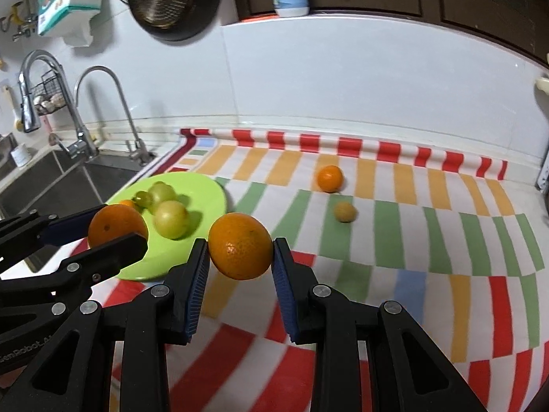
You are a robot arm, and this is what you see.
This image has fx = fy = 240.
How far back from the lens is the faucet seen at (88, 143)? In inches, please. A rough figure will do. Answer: About 25 inches.
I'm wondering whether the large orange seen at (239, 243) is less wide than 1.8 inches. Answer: yes
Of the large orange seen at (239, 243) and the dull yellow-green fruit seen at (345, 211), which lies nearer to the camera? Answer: The large orange is nearer.
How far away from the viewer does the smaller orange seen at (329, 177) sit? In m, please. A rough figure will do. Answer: The camera is 0.33 meters from the smaller orange seen at (329, 177).
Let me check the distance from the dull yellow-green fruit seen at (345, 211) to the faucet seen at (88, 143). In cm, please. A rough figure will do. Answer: Around 72 centimeters, point to point.
